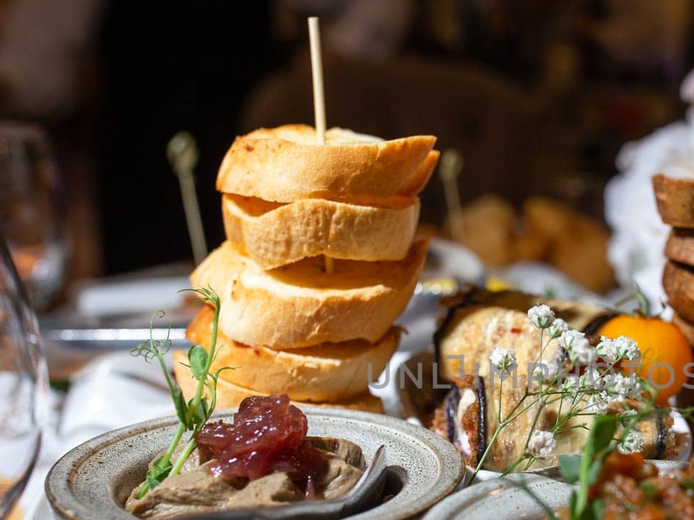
* **depth at the white bread slice at (309, 297) (cm):** 45.9
* **the skewer stick at (318, 98) depth value (cm):** 46.7
* **the spot at (244, 348) distance from viewpoint (cm):** 46.8
* **depth reading for the spot at (351, 307) (cm):** 46.3
* **the spot at (356, 175) camera depth (cm):** 45.2
